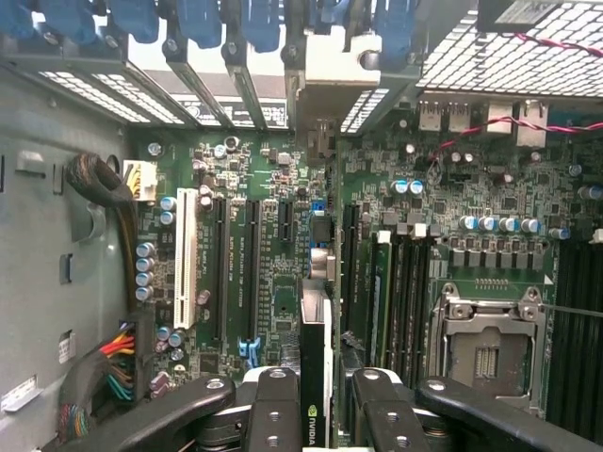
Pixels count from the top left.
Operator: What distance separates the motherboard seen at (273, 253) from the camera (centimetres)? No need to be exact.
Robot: 24 centimetres
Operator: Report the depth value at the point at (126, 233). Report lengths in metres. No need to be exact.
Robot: 0.23 metres
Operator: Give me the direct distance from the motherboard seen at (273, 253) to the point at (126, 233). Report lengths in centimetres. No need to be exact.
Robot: 9 centimetres
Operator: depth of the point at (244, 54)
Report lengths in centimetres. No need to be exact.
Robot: 12 centimetres
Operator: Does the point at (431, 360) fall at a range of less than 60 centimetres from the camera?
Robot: Yes
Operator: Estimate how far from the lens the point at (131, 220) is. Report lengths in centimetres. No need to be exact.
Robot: 23 centimetres
